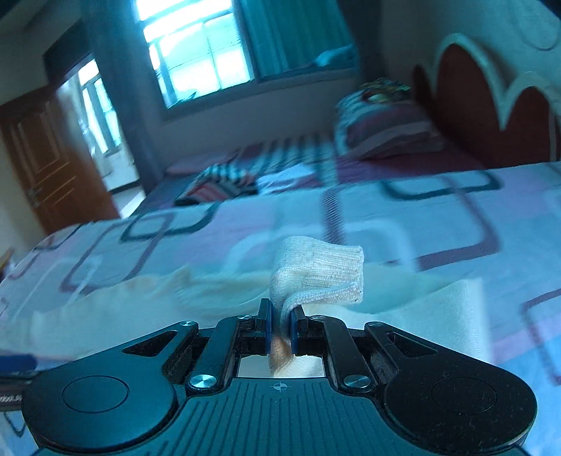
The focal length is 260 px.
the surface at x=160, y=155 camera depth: 6.6 ft
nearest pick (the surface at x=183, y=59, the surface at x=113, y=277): The surface at x=113, y=277
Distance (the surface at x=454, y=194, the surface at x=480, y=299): 0.7 ft
